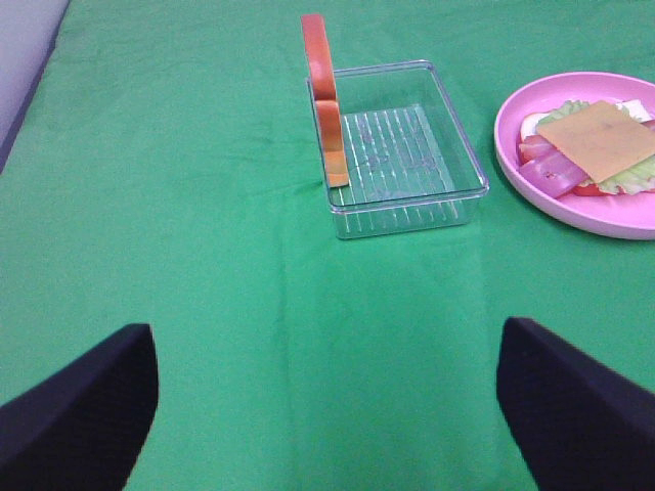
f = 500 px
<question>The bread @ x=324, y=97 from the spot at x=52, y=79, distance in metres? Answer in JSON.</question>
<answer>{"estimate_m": 0.401}</answer>
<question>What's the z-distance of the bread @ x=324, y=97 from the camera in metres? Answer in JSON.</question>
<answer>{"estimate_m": 0.409}</answer>
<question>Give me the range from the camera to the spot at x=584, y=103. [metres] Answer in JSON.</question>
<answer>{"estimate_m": 0.497}</answer>
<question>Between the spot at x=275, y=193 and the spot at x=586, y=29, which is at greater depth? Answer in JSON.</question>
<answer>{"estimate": "spot at x=586, y=29"}</answer>
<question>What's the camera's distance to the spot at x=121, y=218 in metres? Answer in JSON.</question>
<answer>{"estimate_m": 0.476}</answer>
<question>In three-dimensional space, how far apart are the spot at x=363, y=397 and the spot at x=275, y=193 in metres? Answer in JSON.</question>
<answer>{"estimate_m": 0.212}</answer>
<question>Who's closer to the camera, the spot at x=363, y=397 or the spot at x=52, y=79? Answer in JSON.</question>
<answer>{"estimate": "spot at x=363, y=397"}</answer>
